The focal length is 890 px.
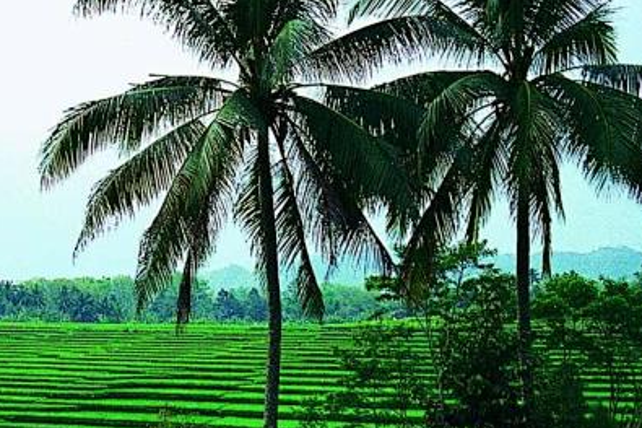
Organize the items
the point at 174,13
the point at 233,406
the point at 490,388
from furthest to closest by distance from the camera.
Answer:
the point at 233,406, the point at 174,13, the point at 490,388

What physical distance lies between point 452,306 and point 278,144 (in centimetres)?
817

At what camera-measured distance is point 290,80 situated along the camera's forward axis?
36.1ft

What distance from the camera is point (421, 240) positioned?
1211 cm

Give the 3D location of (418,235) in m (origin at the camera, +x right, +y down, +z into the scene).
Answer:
(1.29, 0.28, 11.94)

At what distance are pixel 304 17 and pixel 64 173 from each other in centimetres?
369

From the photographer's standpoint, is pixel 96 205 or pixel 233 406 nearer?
pixel 96 205

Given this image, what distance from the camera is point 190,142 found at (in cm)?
1090

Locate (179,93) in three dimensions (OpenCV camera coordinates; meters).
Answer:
(-1.72, -1.46, 10.74)

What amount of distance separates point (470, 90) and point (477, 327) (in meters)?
2.94

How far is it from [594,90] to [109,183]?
6.22m

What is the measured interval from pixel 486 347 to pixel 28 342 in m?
54.2

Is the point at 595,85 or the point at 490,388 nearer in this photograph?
the point at 490,388

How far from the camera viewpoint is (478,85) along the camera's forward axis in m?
11.3

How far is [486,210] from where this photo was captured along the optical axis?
12134 mm

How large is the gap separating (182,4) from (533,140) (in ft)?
15.5

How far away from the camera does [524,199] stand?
11.8 m

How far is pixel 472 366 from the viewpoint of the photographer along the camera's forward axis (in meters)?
9.94

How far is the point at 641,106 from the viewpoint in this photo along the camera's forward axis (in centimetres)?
1153

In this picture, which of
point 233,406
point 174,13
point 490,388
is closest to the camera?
point 490,388

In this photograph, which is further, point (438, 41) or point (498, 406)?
point (438, 41)

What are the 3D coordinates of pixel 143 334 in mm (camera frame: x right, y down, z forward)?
(-13274, 9007, 65908)

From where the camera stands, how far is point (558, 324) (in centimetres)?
2182
